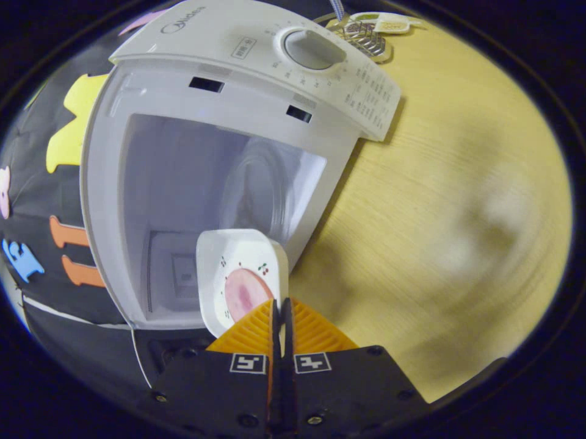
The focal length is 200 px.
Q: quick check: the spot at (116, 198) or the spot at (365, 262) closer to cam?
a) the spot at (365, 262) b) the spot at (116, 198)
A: b
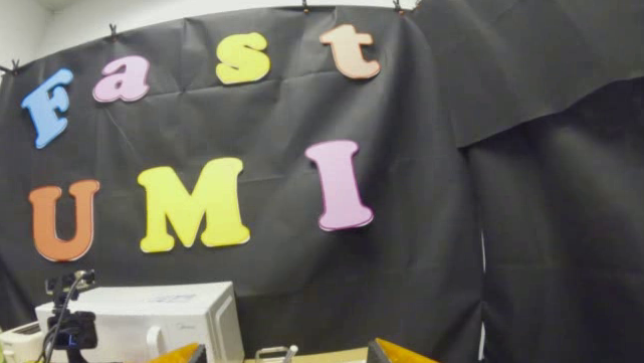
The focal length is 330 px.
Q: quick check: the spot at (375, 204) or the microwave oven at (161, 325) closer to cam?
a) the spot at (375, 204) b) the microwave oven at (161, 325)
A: b
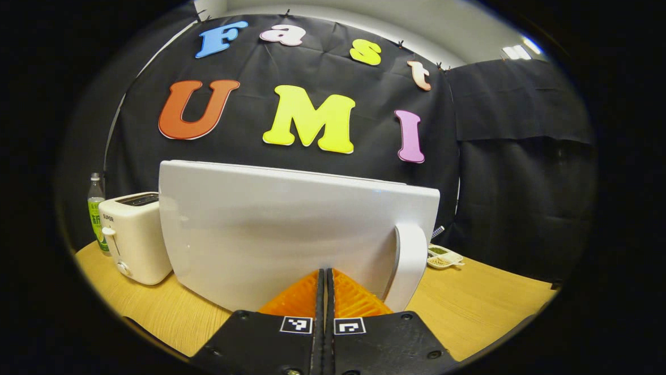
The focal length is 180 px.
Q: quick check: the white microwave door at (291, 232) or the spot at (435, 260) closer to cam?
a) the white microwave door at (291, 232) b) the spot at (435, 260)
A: a
